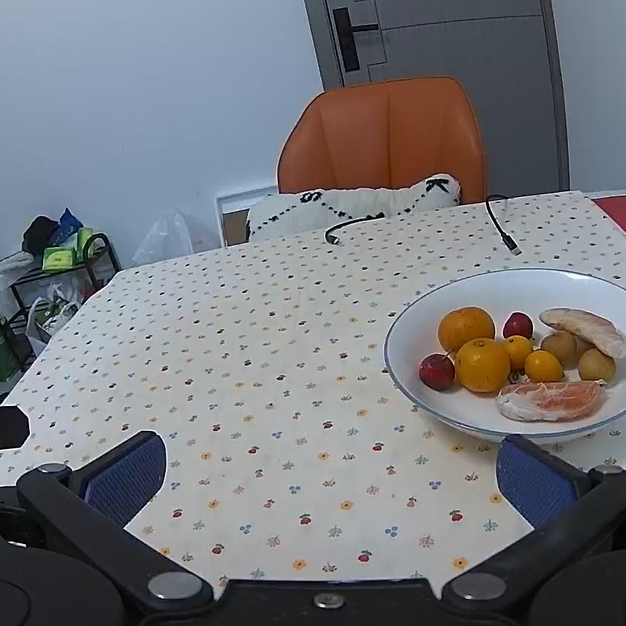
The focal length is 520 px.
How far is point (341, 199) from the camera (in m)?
1.07
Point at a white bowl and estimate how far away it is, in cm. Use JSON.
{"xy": [531, 291], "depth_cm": 41.9}
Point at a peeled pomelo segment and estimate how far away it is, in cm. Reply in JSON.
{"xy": [535, 401], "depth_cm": 30.7}
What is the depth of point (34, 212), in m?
2.00
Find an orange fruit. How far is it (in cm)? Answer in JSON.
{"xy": [481, 360], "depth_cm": 34.2}
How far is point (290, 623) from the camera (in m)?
0.05
